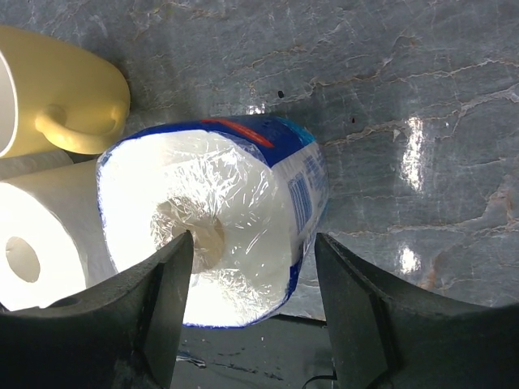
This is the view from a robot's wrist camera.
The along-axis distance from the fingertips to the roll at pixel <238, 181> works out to 0.8 centimetres.
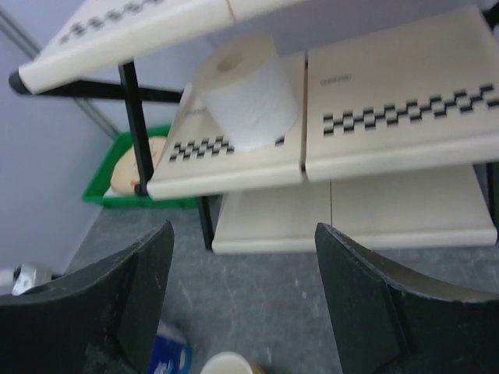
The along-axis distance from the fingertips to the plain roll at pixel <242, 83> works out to 23.0 centimetres.
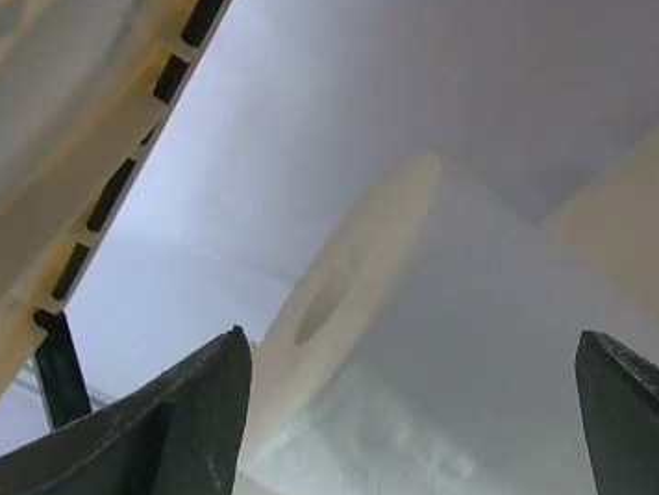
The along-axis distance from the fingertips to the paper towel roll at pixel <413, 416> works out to 0.6 centimetres.
